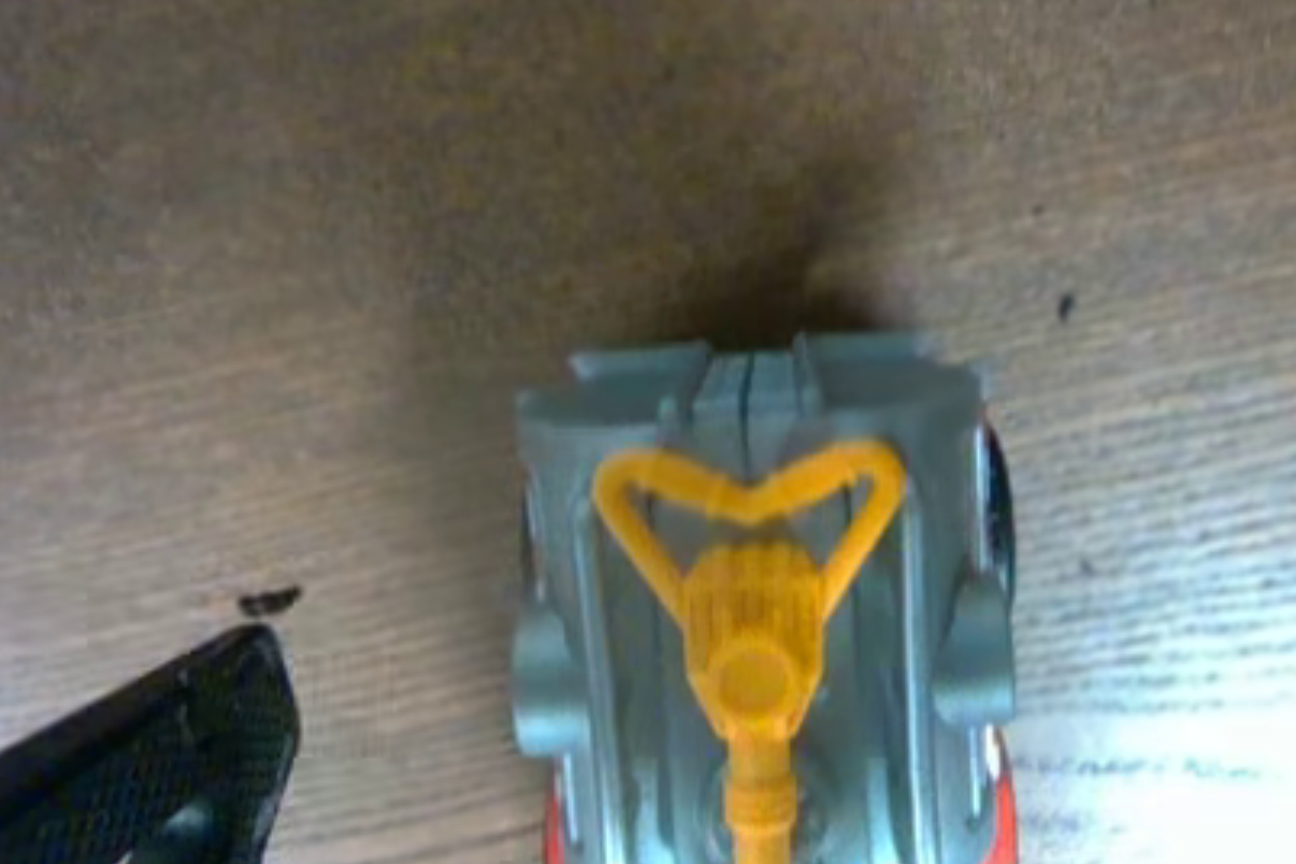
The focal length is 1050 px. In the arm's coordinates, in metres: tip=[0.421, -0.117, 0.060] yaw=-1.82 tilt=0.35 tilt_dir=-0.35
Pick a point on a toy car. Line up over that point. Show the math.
Toy car: pixel (768, 688)
Where the gripper would land: (797, 686)
Gap right in the picture ≈ -0.003 m
Gap up in the picture ≈ 0.005 m
Picture right, in the arm's axes = (cos(yaw), sin(yaw)) = (cos(-1.82), sin(-1.82)) = (-0.247, -0.969)
Picture up, in the arm's axes = (-sin(yaw), cos(yaw)) = (0.969, -0.247)
Move = gap right × picture right + gap up × picture up = -0.003 × (-0.247, -0.969) + 0.005 × (0.969, -0.247) = (0.006, 0.002) m
New position = tip + move = (0.421, -0.117) + (0.006, 0.002) = (0.427, -0.115) m
Distance to move = √(0.006² + 0.002²) = 0.006 m
Lined up before moving (within 0.02 m)? 0.006 < 0.02, so yes
